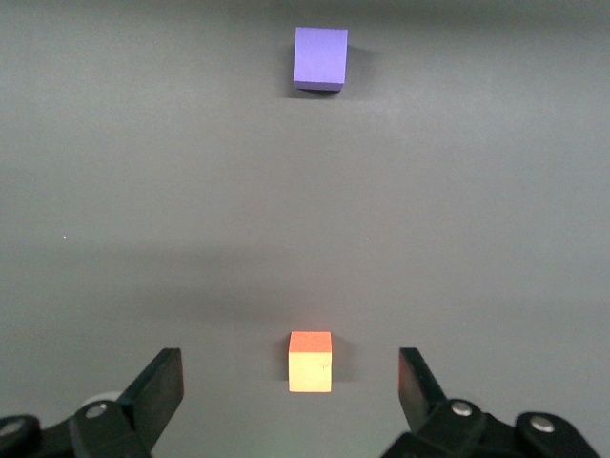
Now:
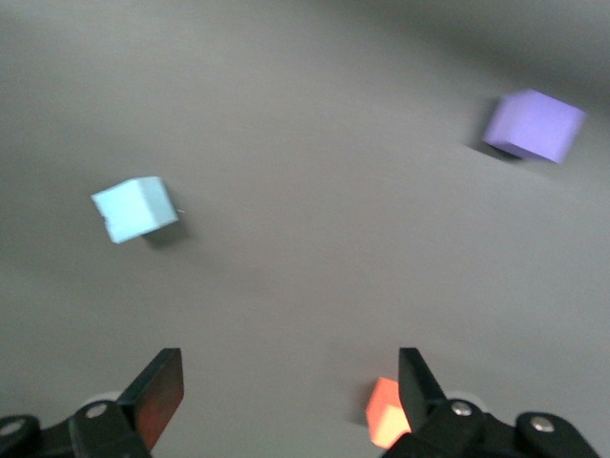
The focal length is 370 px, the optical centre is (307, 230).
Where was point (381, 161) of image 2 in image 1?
[213, 136]
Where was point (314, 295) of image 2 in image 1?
[202, 273]
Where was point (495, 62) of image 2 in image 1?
[277, 13]
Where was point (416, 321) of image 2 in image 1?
[301, 269]
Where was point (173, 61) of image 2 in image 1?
[9, 108]
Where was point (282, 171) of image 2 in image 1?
[133, 172]
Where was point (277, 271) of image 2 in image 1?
[163, 261]
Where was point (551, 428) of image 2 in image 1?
on the gripper
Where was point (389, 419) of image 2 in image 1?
[293, 364]
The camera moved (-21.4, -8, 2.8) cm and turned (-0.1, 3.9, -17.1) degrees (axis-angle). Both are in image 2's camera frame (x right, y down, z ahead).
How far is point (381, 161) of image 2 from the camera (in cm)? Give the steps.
Same point in image 1: (213, 136)
Lens distortion: small
Corrected for the turn = (213, 136) rotated by (0.1, -3.9, 17.1) degrees = (219, 106)
Parallax in x = 219 - 381 = -162 px
Pixels from centre = 219 - 307 = -88 px
Depth = (focal length * move right - pixels from centre * move ahead) / parallax = (370 * (-21.4) - (-88) * 2.8) / (-162) = (-7918 - (-246.4)) / (-162) = -7671.6 / (-162) = 47.4 cm
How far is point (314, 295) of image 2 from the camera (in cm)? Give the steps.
Same point in image 1: (202, 273)
Lens distortion: small
Corrected for the turn = (202, 273) rotated by (0.1, -3.9, 17.1) degrees = (166, 236)
Parallax in x = 166 - 314 = -148 px
Pixels from centre = 166 - 307 = -141 px
Depth = (focal length * move right - pixels from centre * move ahead) / parallax = (370 * (-21.4) - (-141) * 2.8) / (-148) = (-7918 - (-394.8)) / (-148) = -7523.2 / (-148) = 50.8 cm
